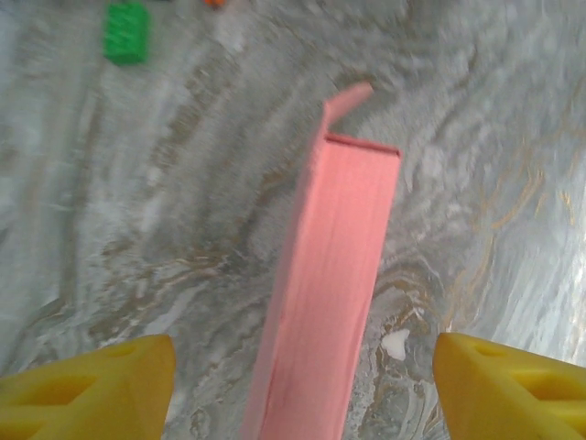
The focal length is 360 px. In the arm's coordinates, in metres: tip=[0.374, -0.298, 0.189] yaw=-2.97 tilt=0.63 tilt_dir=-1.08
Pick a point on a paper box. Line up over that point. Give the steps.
Paper box: at (334, 276)
Going straight down, the gripper lands at: (336, 321)
Error right in the picture ≈ -0.001 m
Error up in the picture ≈ 0.020 m
Picture right, in the arm's axes = (cos(yaw), sin(yaw)) = (cos(-2.97), sin(-2.97)) = (-0.985, -0.171)
Picture up, in the arm's axes = (-sin(yaw), cos(yaw)) = (0.171, -0.985)
Move = error right * picture right + error up * picture up = -0.001 * (-0.985, -0.171) + 0.020 * (0.171, -0.985) = (0.004, -0.020) m
New position = tip + move = (0.374, -0.298) + (0.004, -0.020) = (0.378, -0.318) m
Distance to move = sqrt(0.004^2 + (-0.020)^2) = 0.02040 m
Lined up to begin with (within 0.02 m)? 0.02040 >= 0.02, so no
